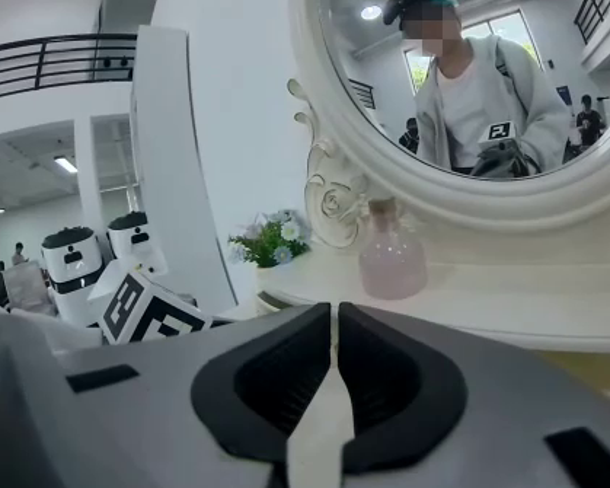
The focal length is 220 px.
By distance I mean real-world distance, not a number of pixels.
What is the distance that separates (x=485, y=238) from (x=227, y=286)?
1.05m

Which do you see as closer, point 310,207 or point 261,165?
point 310,207

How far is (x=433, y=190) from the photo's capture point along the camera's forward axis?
214mm

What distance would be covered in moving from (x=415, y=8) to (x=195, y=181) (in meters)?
0.98

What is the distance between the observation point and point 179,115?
827 millimetres

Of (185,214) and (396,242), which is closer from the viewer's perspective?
(396,242)

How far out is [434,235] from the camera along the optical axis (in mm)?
245

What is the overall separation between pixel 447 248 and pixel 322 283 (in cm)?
17.0

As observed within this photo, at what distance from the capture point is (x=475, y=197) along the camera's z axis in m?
0.18

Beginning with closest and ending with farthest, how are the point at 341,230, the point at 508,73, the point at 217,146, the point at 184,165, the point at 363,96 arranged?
the point at 508,73 → the point at 363,96 → the point at 341,230 → the point at 217,146 → the point at 184,165

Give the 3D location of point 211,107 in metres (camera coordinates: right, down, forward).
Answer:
(-0.358, -0.480, 0.688)

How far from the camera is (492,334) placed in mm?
133

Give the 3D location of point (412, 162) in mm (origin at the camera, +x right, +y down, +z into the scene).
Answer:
(127, -94, 228)

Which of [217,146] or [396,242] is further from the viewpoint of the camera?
[217,146]

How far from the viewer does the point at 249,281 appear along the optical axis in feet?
2.94

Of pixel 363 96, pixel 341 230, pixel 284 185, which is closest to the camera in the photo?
pixel 363 96

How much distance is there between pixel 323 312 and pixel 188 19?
144.2 cm

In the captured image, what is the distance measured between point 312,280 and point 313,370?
224 mm

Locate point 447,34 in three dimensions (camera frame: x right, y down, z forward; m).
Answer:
(0.163, -0.242, 0.150)

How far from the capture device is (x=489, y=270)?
0.667 feet

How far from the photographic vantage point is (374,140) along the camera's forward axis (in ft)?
0.81

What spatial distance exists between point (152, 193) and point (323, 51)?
0.86m

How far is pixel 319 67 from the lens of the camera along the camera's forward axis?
0.26 metres
